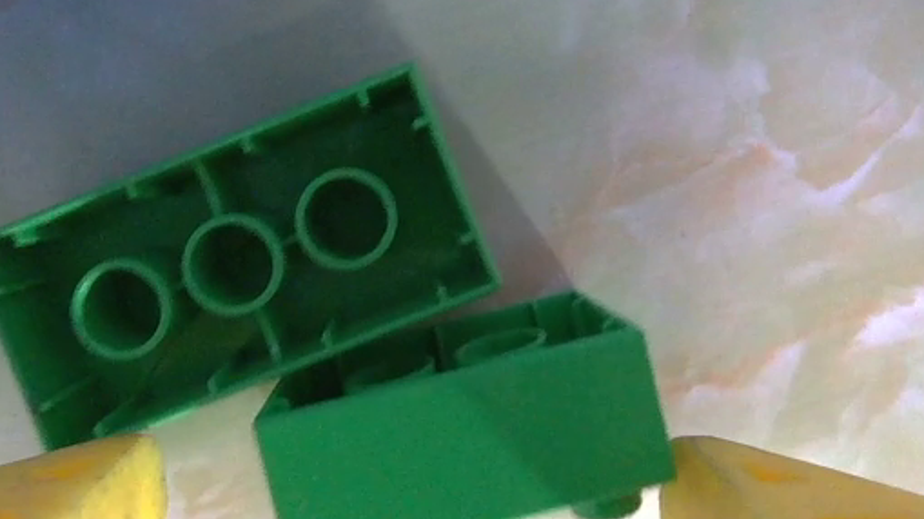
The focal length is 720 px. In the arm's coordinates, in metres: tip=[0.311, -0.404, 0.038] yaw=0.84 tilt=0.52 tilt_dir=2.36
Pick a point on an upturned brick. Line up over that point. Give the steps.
Upturned brick: pixel (231, 260)
Where the gripper would land: (411, 427)
Error right in the picture ≈ -0.027 m
Error up in the picture ≈ 0.021 m
Picture right, in the arm's axes = (cos(yaw), sin(yaw)) = (cos(0.84), sin(0.84)) = (0.667, 0.745)
Picture up, in the arm's axes = (-sin(yaw), cos(yaw)) = (-0.745, 0.667)
Move = error right × picture right + error up × picture up = -0.027 × (0.667, 0.745) + 0.021 × (-0.745, 0.667) = (-0.034, -0.006) m
Goal = tip + move = (0.311, -0.404) + (-0.034, -0.006) = (0.277, -0.410) m
Length of the move = √((-0.034)² + (-0.006)²) = 0.035 m
Lined up already (within 0.02 m)? 0.035 ≥ 0.02, so no
